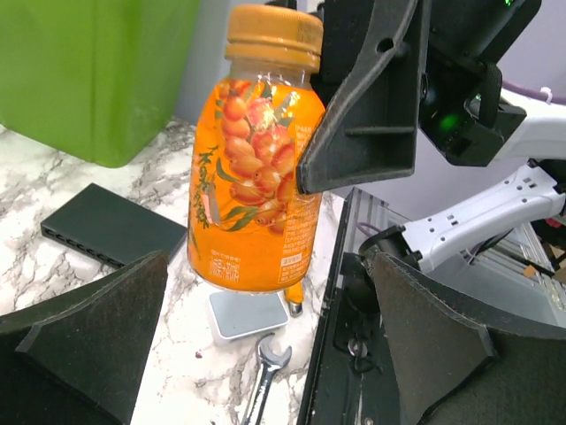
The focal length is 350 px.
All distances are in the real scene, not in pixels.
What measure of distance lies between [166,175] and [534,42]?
65.0 cm

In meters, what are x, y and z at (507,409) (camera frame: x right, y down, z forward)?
(0.041, 0.036, 0.064)

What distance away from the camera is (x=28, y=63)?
0.47 metres

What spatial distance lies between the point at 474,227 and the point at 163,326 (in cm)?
41.5

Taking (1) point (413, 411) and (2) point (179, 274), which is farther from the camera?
(2) point (179, 274)

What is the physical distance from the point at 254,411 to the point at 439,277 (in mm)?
473

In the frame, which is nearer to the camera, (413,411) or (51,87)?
(413,411)

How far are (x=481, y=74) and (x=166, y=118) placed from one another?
1.959 ft

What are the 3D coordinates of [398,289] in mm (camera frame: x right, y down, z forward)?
(38, 25, 116)

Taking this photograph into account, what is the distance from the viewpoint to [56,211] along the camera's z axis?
455mm

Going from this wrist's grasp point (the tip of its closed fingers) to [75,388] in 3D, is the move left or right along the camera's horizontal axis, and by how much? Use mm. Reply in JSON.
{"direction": "left", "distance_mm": 45}

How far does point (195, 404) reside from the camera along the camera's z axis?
38.3cm

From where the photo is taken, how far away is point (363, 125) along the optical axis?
16.8 cm

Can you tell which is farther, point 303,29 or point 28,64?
point 28,64

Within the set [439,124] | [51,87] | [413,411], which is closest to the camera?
[413,411]

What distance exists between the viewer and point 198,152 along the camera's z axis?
147 mm

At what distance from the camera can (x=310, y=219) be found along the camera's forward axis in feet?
0.51

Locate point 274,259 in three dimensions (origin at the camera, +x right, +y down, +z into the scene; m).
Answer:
(-0.005, 0.018, 0.149)

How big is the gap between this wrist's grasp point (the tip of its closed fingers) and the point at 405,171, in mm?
89

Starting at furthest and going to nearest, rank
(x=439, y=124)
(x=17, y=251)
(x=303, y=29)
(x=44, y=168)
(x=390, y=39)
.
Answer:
(x=44, y=168)
(x=17, y=251)
(x=439, y=124)
(x=390, y=39)
(x=303, y=29)

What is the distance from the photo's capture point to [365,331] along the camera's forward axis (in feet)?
1.74

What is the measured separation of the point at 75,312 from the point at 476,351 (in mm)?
92

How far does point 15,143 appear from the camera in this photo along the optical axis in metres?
0.54

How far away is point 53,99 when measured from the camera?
19.62 inches

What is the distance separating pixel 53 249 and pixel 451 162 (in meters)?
0.48

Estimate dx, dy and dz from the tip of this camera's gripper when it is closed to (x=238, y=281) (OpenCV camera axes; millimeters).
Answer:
(-14, 9, 2)

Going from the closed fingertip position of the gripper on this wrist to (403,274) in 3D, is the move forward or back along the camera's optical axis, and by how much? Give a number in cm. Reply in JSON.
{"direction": "back", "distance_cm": 3.6}
